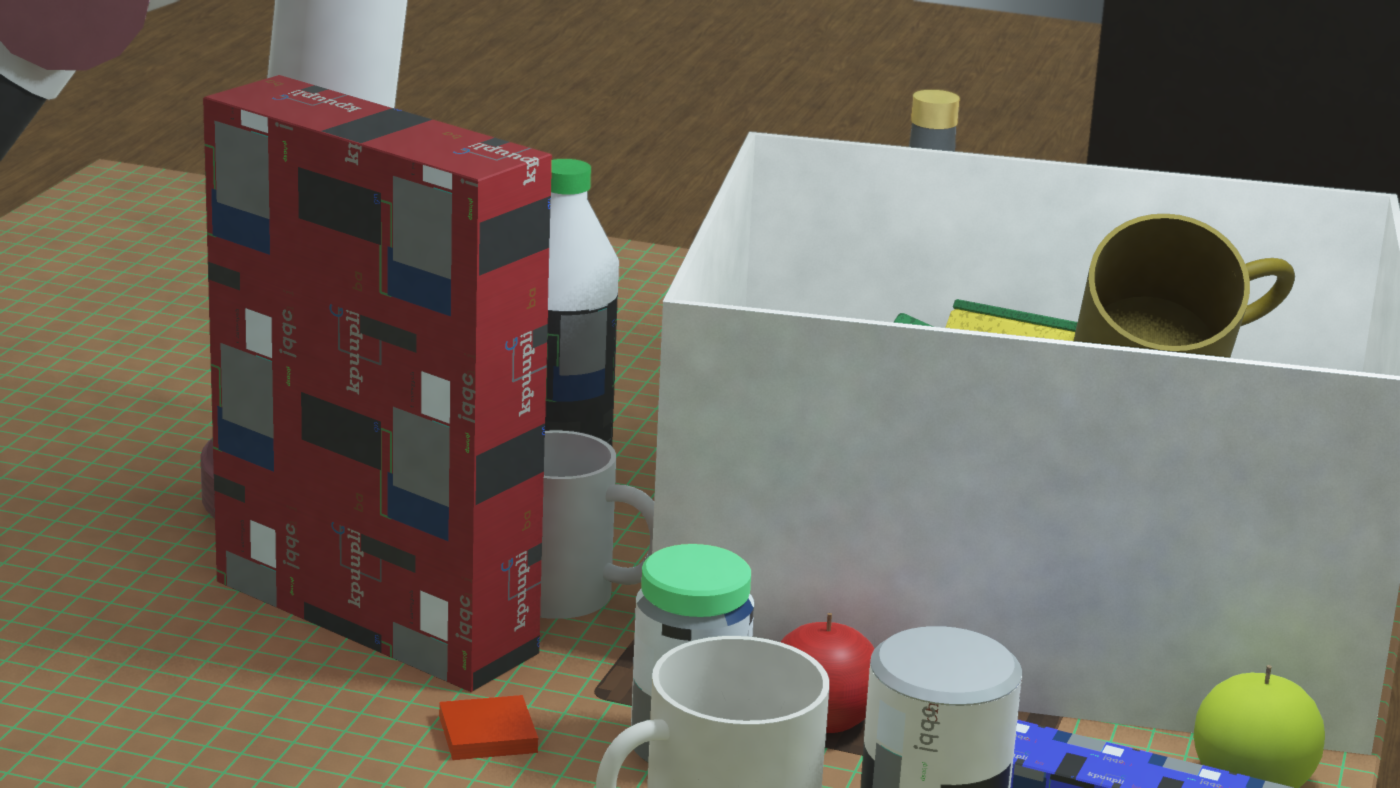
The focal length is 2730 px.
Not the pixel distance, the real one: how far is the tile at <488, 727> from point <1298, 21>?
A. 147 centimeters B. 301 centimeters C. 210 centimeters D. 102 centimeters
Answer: B. 301 centimeters
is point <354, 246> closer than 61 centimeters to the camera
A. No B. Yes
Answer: A. No
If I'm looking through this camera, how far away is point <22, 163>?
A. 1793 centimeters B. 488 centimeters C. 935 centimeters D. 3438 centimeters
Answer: B. 488 centimeters
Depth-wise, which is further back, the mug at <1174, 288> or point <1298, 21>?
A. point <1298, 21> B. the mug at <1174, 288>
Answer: A. point <1298, 21>
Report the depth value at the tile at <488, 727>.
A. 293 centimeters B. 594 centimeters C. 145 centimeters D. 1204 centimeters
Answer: C. 145 centimeters
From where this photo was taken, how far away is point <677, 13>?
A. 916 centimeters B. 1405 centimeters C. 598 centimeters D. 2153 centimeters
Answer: C. 598 centimeters
